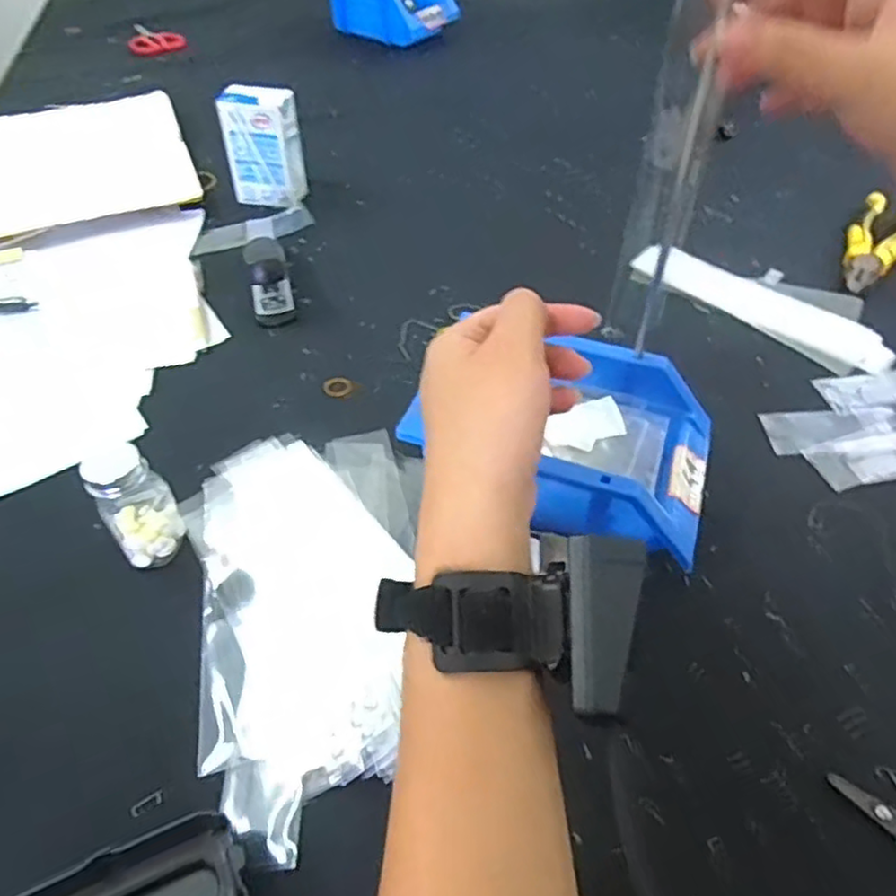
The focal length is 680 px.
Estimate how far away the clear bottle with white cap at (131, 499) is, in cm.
39.7
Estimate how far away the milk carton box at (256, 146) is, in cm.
69.2
